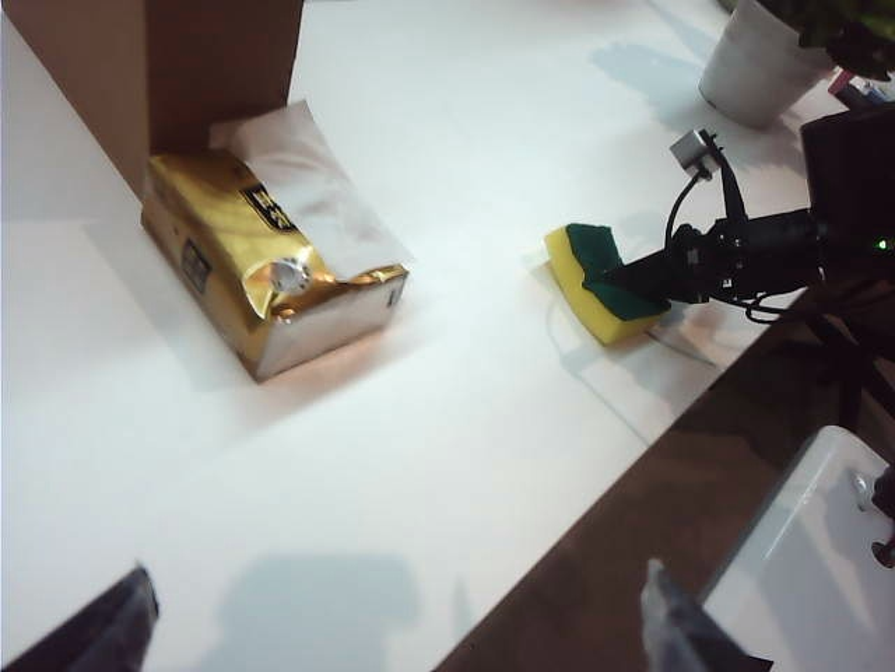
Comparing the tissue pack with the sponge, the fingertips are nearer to the tissue pack.
